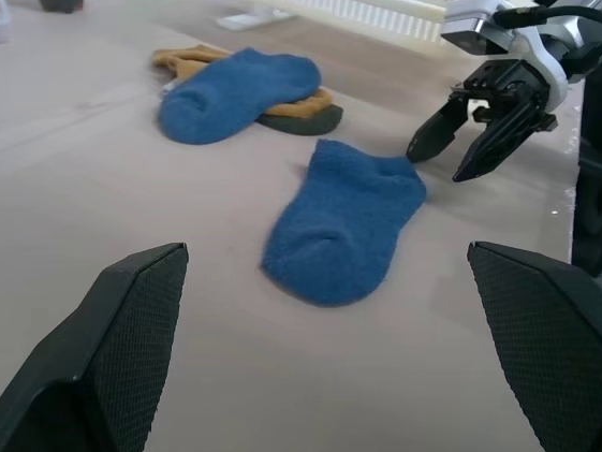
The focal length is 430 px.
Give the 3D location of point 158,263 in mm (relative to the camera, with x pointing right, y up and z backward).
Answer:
(-28, -8, -84)

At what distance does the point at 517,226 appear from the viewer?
295 mm

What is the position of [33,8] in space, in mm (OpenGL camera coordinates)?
(-342, 280, -523)

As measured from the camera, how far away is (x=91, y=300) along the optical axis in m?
0.069

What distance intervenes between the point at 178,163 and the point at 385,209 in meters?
0.149

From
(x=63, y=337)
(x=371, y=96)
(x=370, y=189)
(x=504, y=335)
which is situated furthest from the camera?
(x=371, y=96)

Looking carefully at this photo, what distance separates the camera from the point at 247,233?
0.253m

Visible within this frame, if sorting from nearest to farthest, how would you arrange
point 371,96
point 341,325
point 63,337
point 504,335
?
point 63,337, point 504,335, point 341,325, point 371,96

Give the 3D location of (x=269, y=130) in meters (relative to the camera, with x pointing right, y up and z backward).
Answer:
(-0.026, 0.081, -0.358)

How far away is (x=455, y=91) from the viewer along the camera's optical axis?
33.6 centimetres

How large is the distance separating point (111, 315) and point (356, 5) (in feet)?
1.494

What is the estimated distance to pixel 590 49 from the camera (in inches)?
11.81

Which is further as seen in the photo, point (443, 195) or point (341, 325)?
point (443, 195)

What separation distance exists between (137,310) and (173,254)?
22 millimetres

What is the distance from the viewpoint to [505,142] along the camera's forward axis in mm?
301

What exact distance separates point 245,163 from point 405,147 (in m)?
0.143

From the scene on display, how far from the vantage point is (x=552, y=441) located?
7.1cm

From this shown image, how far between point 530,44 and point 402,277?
18.6 centimetres

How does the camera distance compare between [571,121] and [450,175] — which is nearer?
[450,175]

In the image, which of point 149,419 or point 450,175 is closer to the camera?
point 149,419

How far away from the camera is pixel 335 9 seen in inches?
18.06

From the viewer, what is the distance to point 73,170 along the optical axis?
0.914ft
